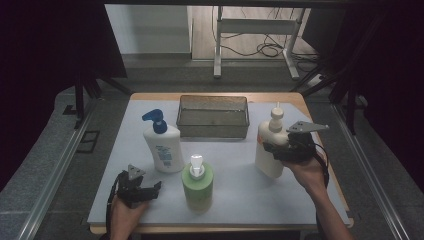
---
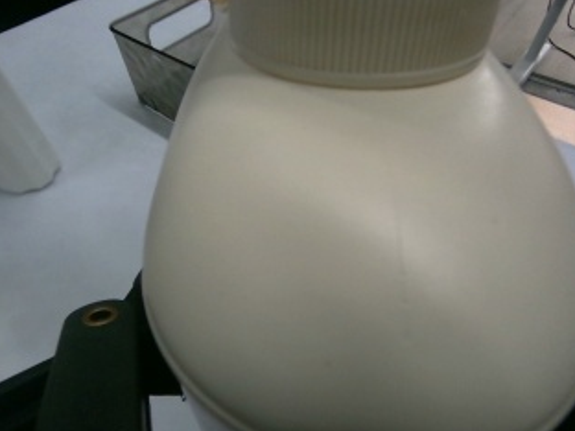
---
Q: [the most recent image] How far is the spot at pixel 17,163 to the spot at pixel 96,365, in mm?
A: around 299 mm
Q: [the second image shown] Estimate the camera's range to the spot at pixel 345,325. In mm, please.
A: around 58 mm
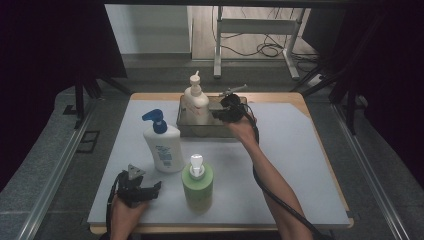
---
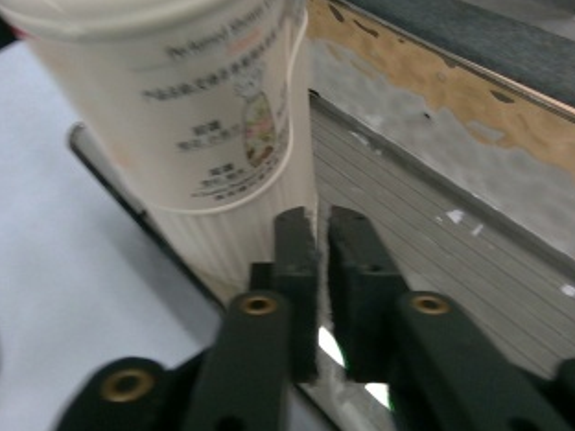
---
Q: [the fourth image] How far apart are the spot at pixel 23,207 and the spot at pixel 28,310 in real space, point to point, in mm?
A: around 75 mm
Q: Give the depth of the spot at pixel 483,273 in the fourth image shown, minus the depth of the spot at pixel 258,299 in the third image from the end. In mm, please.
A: 147 mm
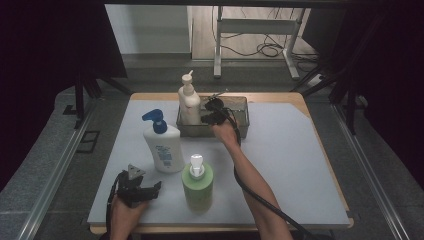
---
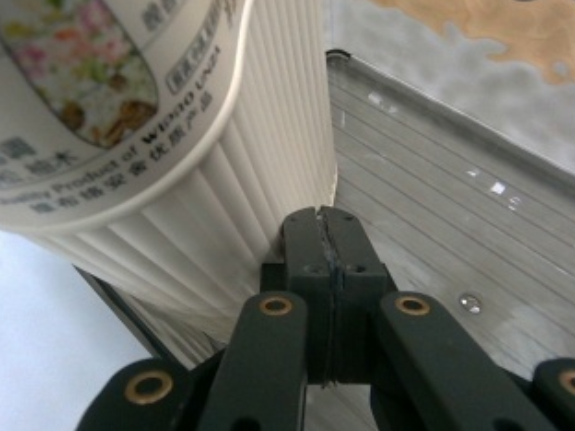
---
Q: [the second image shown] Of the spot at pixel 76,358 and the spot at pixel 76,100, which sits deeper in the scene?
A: the spot at pixel 76,100
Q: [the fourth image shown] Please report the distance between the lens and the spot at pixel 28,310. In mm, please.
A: around 218 mm
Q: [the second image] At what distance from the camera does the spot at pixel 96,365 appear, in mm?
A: around 68 mm
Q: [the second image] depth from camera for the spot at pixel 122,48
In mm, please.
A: around 342 mm
